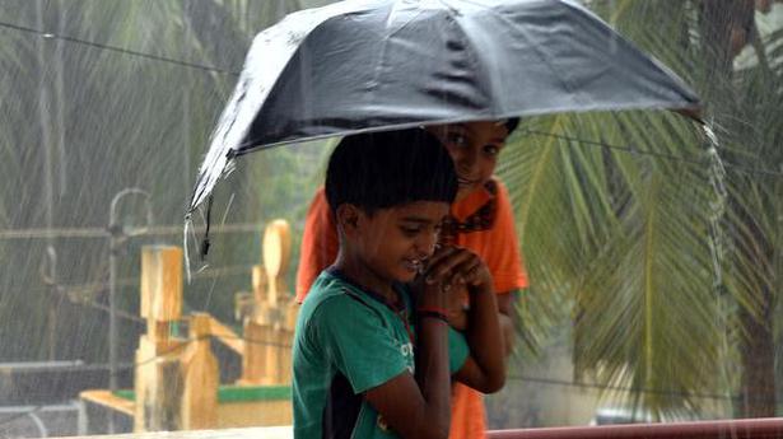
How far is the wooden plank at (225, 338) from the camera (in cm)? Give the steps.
Opposite edges: (209, 315), (244, 355)
Actual size ≈ 34.5 cm
Size in the image = √((244 - 209)² + (355 - 315)²) = 53 px
Focal length ≈ 3210 px
Depth = focal length × actual size / size in the image = 3210 × 34.5 / 53 = 2089.5 cm
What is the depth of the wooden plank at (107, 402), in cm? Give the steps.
Opposite edges: (80, 392), (135, 410)
Actual size ≈ 32.2 cm
Size in the image = √((135 - 80)² + (410 - 392)²) = 58 px
Depth = focal length × actual size / size in the image = 3210 × 32.2 / 58 = 1782.1 cm
